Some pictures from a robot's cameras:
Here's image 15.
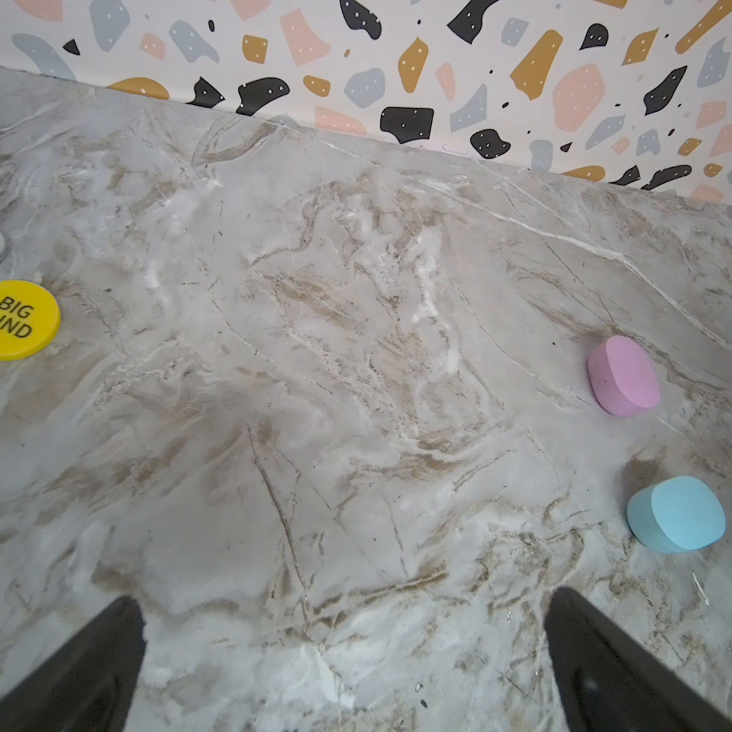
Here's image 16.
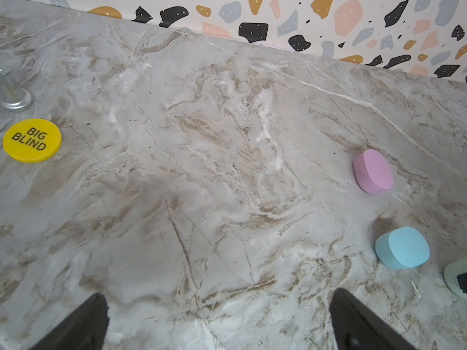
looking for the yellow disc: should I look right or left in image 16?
Left.
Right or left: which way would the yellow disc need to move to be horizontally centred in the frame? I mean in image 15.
Right.
